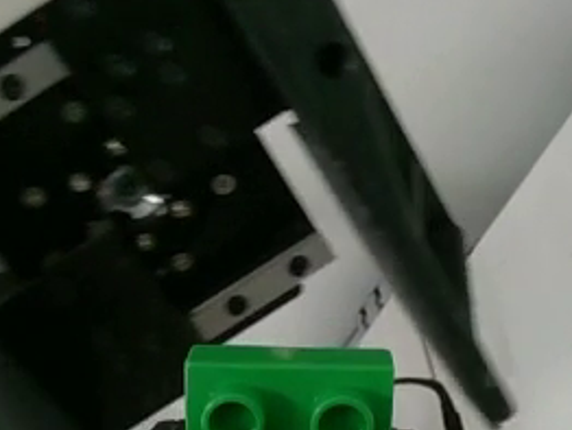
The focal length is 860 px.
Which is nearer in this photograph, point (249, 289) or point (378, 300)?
point (249, 289)

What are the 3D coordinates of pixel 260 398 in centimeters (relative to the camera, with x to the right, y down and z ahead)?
(-0.4, 2.7, 12.6)

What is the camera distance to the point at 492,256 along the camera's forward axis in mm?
718

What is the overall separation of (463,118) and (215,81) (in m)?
0.628

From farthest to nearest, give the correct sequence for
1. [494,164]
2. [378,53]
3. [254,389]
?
[494,164] → [378,53] → [254,389]

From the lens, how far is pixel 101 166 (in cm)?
22.0

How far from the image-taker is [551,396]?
1.918 feet

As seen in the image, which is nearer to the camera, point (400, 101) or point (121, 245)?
point (121, 245)

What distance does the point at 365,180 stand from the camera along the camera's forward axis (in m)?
0.181

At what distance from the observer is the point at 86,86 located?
20.7cm

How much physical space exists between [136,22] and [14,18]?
0.030 meters

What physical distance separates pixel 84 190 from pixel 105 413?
0.061 m

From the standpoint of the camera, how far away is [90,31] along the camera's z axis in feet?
0.669

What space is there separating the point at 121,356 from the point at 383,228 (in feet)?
0.285

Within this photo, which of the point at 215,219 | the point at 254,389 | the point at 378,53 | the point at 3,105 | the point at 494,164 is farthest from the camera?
the point at 494,164

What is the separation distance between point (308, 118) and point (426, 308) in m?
0.048

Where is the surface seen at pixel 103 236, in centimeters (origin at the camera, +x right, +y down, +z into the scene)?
(-4.5, 0.6, 21.5)

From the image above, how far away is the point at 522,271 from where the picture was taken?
668mm

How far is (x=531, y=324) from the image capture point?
63.2 cm

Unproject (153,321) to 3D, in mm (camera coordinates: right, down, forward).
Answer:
(-35, 28, 225)

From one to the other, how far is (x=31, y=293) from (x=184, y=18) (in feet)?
0.253

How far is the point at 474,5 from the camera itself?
2.461 ft

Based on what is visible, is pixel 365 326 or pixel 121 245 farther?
pixel 365 326
